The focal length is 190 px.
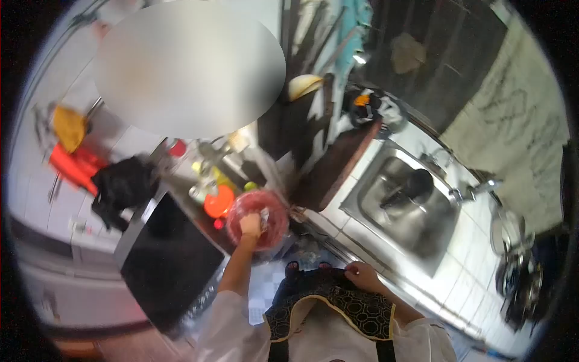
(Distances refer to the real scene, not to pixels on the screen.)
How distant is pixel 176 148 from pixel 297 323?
0.872 m

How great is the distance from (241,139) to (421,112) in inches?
34.58

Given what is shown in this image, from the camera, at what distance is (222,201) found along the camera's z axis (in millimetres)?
708

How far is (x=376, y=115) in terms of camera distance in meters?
0.686

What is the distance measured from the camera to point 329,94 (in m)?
0.409

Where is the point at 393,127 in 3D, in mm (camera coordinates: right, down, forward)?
(424, -249, 677)

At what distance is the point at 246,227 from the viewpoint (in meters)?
0.583

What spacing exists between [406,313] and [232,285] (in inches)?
17.35

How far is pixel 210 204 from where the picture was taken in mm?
707

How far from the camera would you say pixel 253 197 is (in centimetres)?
69.2

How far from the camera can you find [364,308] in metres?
0.279

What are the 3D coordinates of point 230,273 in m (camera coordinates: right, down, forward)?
(-0.157, 0.219, 0.411)

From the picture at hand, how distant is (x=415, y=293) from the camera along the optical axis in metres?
0.517

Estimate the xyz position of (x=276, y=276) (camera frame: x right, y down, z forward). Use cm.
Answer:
(-12.5, 67.8, 128.2)

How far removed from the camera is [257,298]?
1228 mm
